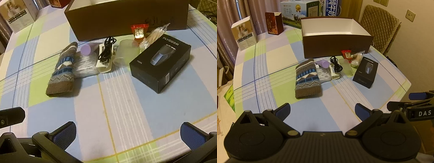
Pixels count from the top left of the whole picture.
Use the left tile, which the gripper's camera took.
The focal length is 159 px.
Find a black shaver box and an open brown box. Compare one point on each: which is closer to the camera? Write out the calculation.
Black shaver box: at (160, 63), depth: about 32.0 cm
Open brown box: at (126, 21), depth: about 41.5 cm
Comparison: 32.0 < 41.5
Closer to the camera: black shaver box
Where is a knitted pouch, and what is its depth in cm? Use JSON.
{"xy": [64, 70], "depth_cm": 35.2}
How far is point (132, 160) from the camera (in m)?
0.266
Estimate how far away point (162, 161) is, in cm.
25.6
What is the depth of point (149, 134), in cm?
28.9
